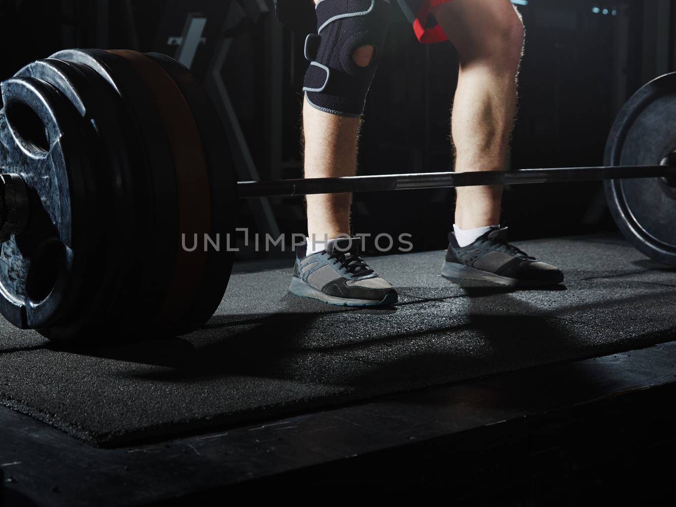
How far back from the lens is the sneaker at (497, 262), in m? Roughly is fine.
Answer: 2.9 m
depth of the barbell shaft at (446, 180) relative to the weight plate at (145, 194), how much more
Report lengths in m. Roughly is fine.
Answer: 0.5 m
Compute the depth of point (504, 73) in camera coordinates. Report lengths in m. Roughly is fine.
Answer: 2.9 m
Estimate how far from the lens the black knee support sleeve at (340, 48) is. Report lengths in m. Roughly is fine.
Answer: 2.7 m
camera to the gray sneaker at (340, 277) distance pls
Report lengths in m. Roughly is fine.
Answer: 2.6 m
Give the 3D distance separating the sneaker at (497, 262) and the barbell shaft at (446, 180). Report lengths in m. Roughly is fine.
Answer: 0.4 m
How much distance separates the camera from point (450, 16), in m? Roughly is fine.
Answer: 2.9 m
